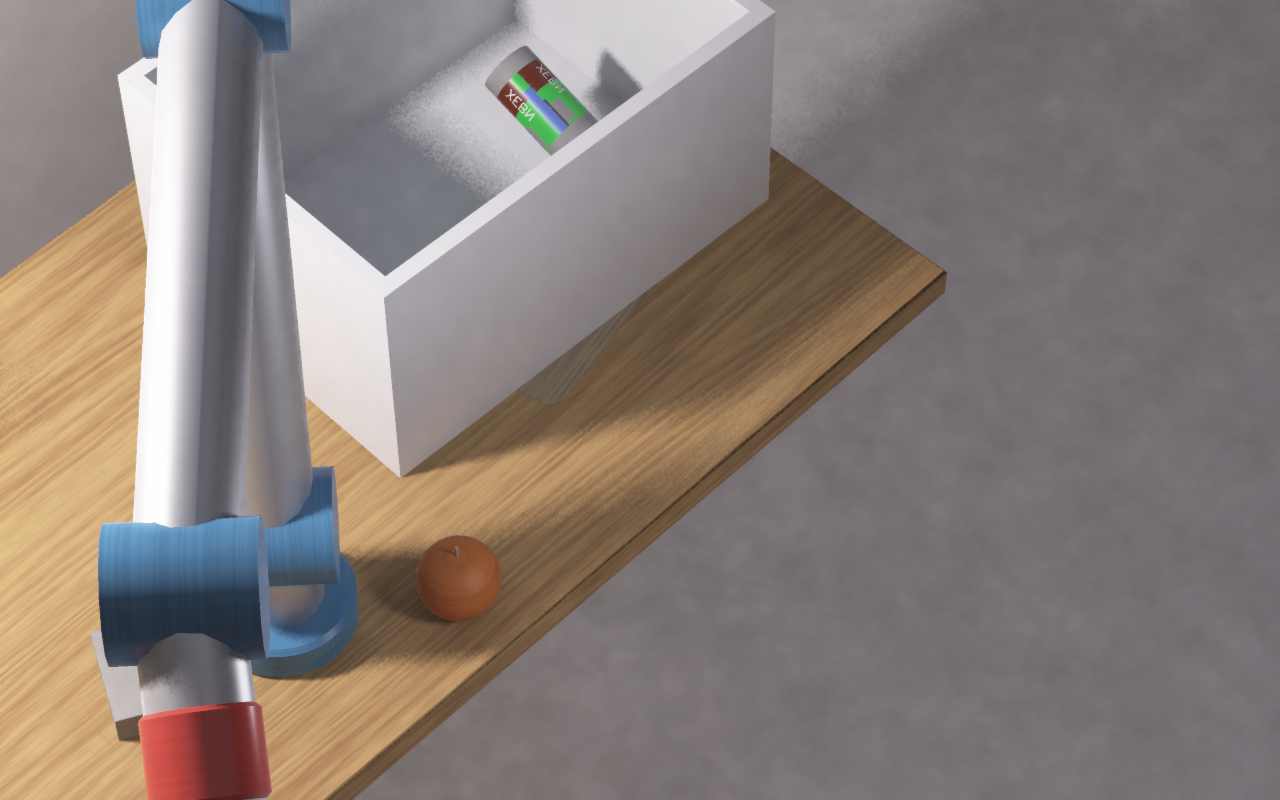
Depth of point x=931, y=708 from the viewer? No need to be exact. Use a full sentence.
Along the camera's viewing axis, point x=931, y=708 is 3.5 meters out.

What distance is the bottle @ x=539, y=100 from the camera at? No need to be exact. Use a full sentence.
The bottle @ x=539, y=100 sits 2.9 meters from the camera.

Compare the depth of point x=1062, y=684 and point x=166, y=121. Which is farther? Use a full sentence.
Of point x=1062, y=684 and point x=166, y=121, the one sitting further away is point x=1062, y=684.

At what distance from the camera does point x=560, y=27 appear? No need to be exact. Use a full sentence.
The camera sees point x=560, y=27 at a depth of 3.1 meters.

